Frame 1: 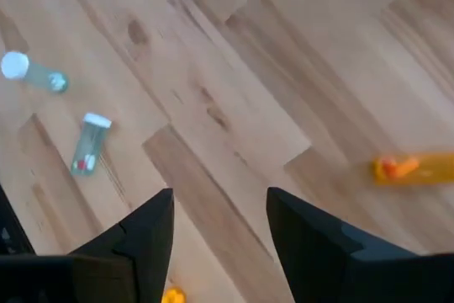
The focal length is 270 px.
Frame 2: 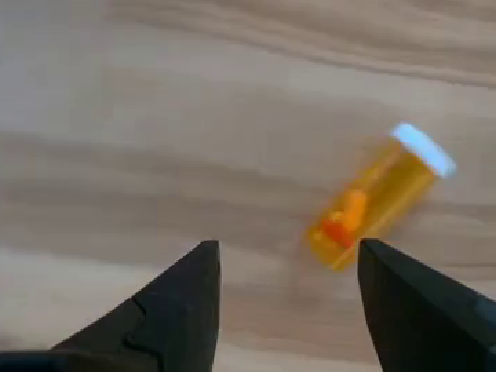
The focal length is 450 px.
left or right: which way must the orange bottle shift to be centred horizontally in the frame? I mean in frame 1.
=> left
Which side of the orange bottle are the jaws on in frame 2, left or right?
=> left
